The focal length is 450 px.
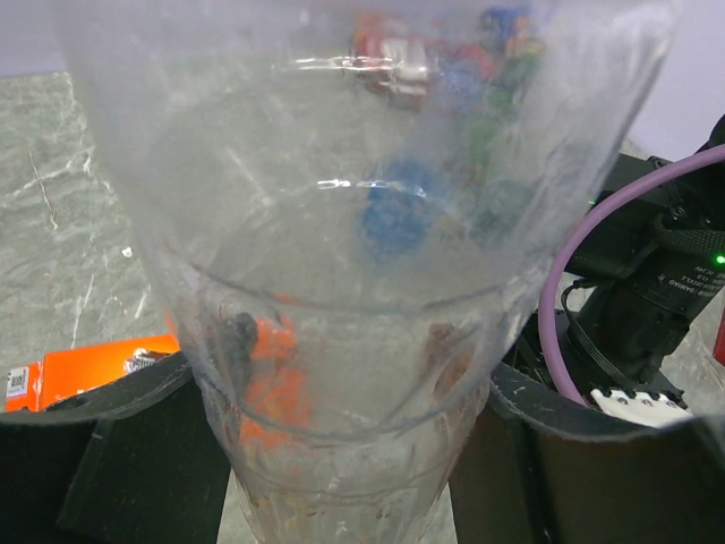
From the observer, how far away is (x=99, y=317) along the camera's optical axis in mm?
362

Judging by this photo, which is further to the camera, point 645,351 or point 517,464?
point 645,351

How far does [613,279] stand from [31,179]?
1.638 feet

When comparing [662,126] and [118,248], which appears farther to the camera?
[662,126]

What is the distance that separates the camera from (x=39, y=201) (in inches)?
16.03

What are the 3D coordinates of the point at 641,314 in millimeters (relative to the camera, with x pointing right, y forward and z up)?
(171, 268, -24)

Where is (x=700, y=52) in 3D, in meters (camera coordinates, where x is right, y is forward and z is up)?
(0.511, 0.660, 0.334)

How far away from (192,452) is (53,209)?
409mm

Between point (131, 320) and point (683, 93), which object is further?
point (683, 93)

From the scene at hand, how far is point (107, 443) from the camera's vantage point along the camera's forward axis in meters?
0.065

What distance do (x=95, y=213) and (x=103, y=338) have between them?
0.131m

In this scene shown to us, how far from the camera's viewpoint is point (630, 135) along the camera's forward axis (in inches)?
30.05

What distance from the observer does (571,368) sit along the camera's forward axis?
290mm

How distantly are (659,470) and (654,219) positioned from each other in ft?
0.792

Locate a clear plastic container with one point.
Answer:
[340, 228]

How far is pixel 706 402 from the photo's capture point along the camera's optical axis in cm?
46.9

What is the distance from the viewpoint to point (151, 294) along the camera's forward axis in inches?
15.23

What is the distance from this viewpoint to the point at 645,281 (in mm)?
261
